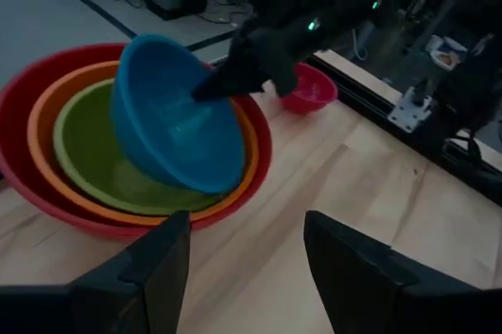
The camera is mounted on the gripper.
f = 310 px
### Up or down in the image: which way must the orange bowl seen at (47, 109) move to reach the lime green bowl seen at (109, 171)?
down

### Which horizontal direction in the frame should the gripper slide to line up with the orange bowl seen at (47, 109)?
left

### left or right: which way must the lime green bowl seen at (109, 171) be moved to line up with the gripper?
right

